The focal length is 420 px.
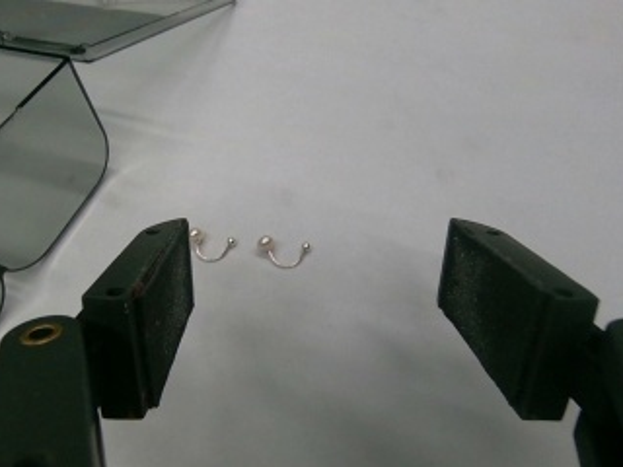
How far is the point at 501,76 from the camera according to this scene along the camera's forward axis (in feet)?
0.622

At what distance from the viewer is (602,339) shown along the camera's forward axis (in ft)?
0.217

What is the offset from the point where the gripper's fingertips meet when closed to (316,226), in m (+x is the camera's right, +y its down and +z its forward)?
(0.001, -0.009, 0.032)

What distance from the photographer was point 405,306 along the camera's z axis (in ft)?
0.421

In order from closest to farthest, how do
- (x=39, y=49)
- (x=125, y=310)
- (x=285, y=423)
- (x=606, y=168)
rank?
(x=125, y=310) → (x=285, y=423) → (x=39, y=49) → (x=606, y=168)

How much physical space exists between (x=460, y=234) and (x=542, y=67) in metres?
0.143

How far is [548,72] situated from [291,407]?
177 mm

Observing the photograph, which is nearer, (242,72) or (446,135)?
(446,135)

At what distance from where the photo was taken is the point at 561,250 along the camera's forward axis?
0.458 ft

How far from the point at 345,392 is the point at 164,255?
0.064 meters

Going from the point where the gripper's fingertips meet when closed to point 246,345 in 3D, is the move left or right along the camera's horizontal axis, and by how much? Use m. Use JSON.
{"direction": "left", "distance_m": 0.020}

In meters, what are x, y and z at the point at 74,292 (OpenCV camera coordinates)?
(-0.076, 0.019, 0.130)

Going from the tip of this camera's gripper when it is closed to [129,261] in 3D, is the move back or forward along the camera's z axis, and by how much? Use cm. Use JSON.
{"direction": "back", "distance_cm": 3.8}

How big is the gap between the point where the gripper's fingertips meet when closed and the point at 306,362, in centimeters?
3.0

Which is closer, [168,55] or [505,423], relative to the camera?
[505,423]

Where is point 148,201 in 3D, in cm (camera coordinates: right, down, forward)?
(-5.9, -1.2, 15.1)

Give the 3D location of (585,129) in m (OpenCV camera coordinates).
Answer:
(0.105, -0.040, 0.170)

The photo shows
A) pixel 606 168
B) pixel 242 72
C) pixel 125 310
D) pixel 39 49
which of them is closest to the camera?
pixel 125 310

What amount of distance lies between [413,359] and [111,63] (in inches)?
7.42

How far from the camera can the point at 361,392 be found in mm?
114

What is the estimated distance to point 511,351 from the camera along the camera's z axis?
2.98 inches

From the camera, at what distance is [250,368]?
11.7cm

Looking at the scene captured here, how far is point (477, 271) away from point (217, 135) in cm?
12.0

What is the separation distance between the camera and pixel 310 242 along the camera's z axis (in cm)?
14.1

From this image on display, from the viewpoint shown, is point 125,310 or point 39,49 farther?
point 39,49

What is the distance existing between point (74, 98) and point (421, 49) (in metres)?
0.152

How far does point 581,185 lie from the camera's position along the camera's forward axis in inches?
6.09
